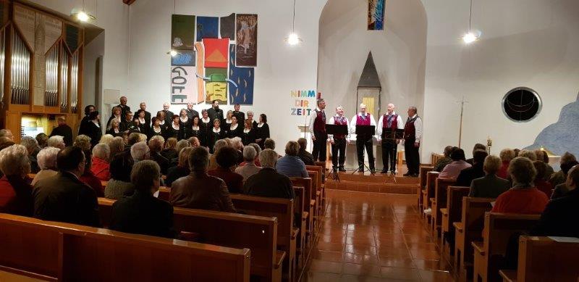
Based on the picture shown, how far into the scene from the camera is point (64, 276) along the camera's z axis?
73.9 inches

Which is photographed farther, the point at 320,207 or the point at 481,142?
the point at 481,142

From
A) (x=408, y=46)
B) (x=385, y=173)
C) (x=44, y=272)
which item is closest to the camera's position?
(x=44, y=272)

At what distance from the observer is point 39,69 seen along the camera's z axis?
26.5 ft

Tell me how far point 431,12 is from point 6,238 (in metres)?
9.12

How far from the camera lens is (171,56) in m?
10.2

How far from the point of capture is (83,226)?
1898 millimetres

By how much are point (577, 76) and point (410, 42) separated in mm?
3546

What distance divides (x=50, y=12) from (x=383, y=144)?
6.88 meters

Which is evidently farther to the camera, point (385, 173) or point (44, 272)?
point (385, 173)

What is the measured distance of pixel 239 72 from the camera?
1000cm

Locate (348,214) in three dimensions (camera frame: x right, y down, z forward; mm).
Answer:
(795, 985, 5770)

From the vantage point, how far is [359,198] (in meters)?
7.02

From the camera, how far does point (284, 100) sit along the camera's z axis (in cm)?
993

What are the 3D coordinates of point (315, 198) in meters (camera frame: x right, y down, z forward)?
(0.31, 0.66, 4.96)

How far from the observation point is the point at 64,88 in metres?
8.77

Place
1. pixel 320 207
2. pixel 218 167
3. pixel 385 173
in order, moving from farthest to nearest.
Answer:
pixel 385 173, pixel 320 207, pixel 218 167

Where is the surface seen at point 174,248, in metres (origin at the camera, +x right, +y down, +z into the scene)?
(-0.45, 0.41, 1.65)

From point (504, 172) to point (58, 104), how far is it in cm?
806

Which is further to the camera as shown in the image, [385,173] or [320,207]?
[385,173]

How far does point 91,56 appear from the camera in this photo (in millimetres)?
9602

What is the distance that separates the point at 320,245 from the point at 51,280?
2709 mm

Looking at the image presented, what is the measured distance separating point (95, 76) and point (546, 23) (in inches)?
391
